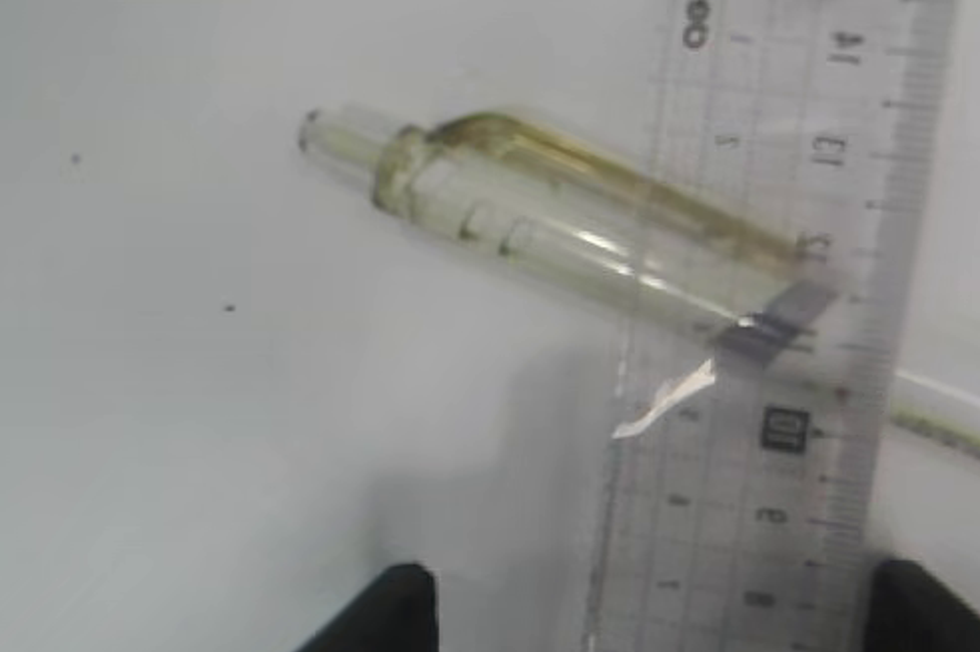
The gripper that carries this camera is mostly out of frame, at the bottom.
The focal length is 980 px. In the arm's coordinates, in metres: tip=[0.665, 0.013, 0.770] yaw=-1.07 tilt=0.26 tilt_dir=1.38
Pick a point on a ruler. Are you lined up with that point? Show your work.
Ruler: pixel (805, 36)
Where the gripper would land: (657, 625)
Error right in the image ~ 0.015 m
Error up in the image ~ 0.071 m
Image right, in the arm's axes = (cos(yaw), sin(yaw)) = (cos(-1.07), sin(-1.07)) = (0.480, -0.877)
Image up, in the arm's axes = (-sin(yaw), cos(yaw)) = (0.877, 0.480)
Move = error right * image right + error up * image up = 0.015 * (0.480, -0.877) + 0.071 * (0.877, 0.480) = (0.069, 0.021) m
New position = tip + move = (0.665, 0.013) + (0.069, 0.021) = (0.734, 0.034) m
Length of the move = sqrt(0.069**2 + 0.021**2) = 0.072 m
Lined up (within 0.02 m)? 0.072 >= 0.02, so no
